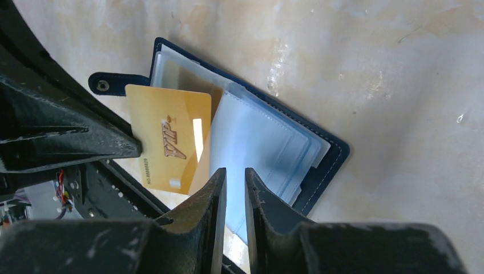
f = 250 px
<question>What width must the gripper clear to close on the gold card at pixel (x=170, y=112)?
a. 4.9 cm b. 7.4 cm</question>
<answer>a. 4.9 cm</answer>
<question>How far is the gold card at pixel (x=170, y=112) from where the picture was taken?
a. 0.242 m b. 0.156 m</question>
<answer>b. 0.156 m</answer>
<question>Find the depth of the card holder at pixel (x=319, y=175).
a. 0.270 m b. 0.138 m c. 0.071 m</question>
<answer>b. 0.138 m</answer>
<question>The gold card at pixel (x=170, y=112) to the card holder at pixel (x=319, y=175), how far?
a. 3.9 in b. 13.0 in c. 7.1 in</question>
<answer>a. 3.9 in</answer>
